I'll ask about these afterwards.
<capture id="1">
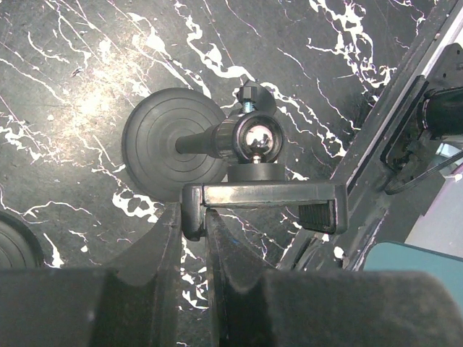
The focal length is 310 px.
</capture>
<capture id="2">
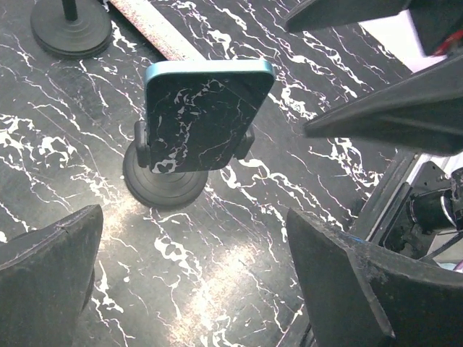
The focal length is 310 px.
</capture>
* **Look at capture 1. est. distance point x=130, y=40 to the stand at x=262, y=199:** 23.3 centimetres
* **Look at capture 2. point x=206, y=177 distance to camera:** 43.0 centimetres
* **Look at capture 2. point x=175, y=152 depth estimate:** 24.0 centimetres
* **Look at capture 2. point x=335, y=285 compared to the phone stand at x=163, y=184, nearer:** point x=335, y=285
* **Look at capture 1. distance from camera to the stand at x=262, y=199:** 13.8 centimetres
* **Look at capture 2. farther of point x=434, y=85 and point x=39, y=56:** point x=39, y=56
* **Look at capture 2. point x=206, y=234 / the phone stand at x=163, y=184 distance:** 8.6 centimetres
